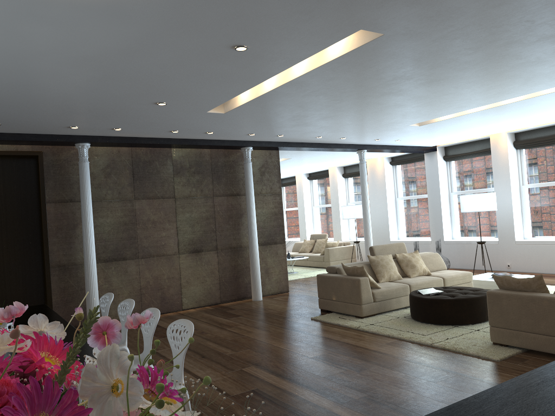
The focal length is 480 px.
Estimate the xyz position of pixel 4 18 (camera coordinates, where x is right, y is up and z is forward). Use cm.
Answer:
(-185, 128, 325)

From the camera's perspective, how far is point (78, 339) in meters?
0.37

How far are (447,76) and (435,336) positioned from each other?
2998 millimetres

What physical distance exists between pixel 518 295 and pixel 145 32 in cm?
422

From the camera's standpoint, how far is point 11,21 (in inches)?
130

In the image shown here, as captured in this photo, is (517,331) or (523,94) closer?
(517,331)

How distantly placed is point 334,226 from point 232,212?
670 cm

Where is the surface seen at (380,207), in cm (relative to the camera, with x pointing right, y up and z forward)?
(290, 1, 1357)

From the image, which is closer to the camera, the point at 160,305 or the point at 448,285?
the point at 448,285

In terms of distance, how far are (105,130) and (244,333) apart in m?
3.59

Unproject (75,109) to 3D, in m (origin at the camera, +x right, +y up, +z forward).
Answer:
(-2.43, 1.19, 5.77)

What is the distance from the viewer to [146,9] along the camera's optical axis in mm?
3272

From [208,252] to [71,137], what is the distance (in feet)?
10.1

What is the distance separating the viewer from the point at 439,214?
39.0ft

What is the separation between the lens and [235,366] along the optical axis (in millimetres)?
5008

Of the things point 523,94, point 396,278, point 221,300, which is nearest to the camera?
point 523,94

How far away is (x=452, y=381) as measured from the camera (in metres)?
4.15

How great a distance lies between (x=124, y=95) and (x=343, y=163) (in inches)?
377

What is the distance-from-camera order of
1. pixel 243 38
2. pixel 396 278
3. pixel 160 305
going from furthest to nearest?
pixel 160 305 → pixel 396 278 → pixel 243 38

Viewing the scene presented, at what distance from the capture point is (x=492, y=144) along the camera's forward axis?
10.6 meters

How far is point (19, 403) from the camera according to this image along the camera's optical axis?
324 mm

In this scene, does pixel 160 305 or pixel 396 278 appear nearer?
pixel 396 278

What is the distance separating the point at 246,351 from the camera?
558cm
